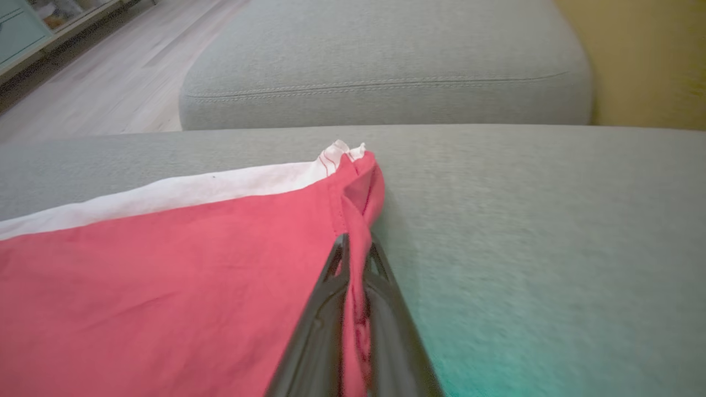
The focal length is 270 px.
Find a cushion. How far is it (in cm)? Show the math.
Location: (315, 62)
Edge pixels: (193, 65), (585, 59)
Apparent span = sqrt((585 - 193)**2 + (65 - 59)**2) = 392 px
Physical span ~ 49.8 cm
Depth = focal length * physical span / apparent span = 270 * 49.8 / 392 = 34.3 cm
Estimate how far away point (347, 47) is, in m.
0.326
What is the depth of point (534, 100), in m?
0.294
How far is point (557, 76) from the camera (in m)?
0.286
